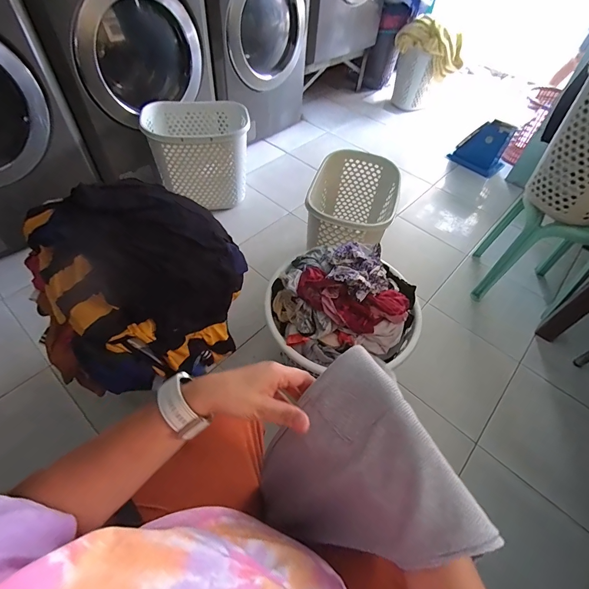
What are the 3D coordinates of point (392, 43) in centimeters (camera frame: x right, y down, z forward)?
(66.2, -169.1, 227.0)

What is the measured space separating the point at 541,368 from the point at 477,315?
11.53 inches

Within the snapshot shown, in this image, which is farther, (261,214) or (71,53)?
(261,214)

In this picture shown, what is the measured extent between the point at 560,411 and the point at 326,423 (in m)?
1.206

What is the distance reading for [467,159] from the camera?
1912 millimetres

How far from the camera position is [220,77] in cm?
165.0

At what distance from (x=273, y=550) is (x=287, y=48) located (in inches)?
84.08

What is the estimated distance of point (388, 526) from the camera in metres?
0.338

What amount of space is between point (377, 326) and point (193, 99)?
139.0 cm

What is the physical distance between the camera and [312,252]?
3.441 ft

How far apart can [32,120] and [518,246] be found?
70.45 inches

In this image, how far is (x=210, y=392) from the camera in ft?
1.194

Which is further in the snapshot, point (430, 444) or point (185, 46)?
point (185, 46)

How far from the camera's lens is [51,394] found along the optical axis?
1.129 meters

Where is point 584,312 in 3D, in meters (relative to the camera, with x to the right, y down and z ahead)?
(1.006, 0.064, 1.172)

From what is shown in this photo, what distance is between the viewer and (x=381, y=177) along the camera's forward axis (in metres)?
1.353

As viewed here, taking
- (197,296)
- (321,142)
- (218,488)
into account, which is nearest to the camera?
(218,488)

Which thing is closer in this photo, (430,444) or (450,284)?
(430,444)

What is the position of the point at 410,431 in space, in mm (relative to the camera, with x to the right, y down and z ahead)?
(117, 138, 340)

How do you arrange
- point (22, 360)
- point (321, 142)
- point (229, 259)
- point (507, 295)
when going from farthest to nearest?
point (321, 142) → point (507, 295) → point (22, 360) → point (229, 259)

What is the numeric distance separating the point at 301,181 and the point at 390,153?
1.084 meters

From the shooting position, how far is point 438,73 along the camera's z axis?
2233mm

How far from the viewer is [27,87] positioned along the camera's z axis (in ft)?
3.738
